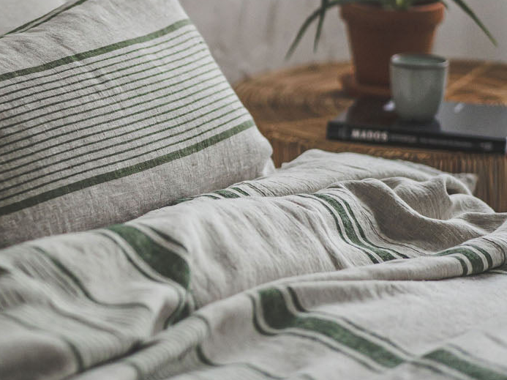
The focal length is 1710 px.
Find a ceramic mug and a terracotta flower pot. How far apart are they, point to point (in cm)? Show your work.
Ceramic mug: at (417, 85), depth ~ 219.7 cm
Terracotta flower pot: at (385, 39), depth ~ 237.6 cm
Difference across the image ~ 7.1 cm
Depth difference = 237.6 - 219.7 = 17.9 cm
Total distance = sqrt(difference across the image**2 + depth difference**2) = sqrt(7.1**2 + 17.9**2) = 19.3 cm
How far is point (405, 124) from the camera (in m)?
2.205
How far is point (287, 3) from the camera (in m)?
2.639
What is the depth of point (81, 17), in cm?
186.3
